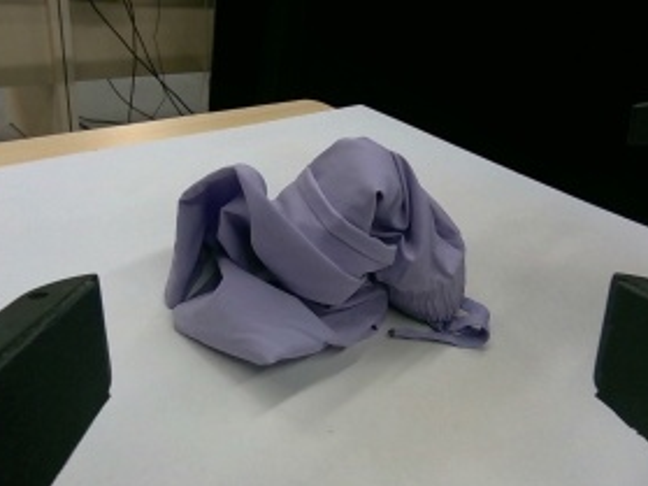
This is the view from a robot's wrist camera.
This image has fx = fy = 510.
> need distance the cloth located at [330, 254] to the spot at [191, 322]
roughly 8.8 cm
> please estimate depth for the cloth located at [330, 254]
roughly 27.0 cm
> Pick the nearer of the spot at [351, 477] and the spot at [272, 308].
the spot at [351, 477]
> Please tell me the depth of the spot at [17, 352] as seen from the camera.
roughly 6.2 cm
> Depth ordering question: the spot at [189, 426] in front of the spot at [191, 322] relative to the camera? Write 1 for yes and 0 for no.
1
> Which is more close to camera, the spot at [166, 108] or the spot at [279, 454]?
the spot at [279, 454]
